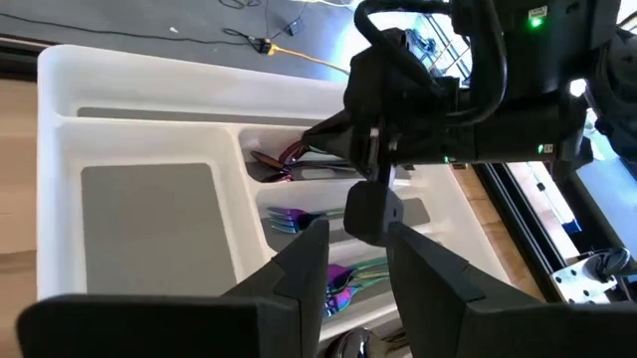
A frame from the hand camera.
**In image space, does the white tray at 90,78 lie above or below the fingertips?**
above

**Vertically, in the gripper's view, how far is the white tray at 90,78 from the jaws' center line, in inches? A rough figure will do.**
2 inches up

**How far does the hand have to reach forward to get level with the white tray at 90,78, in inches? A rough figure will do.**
7 inches

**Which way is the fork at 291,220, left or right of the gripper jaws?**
left

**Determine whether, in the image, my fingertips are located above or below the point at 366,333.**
above

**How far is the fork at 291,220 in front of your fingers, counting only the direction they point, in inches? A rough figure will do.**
7 inches

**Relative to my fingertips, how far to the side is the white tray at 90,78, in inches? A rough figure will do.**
8 inches left

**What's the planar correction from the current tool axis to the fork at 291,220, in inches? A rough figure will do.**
2 inches left, 3 inches down

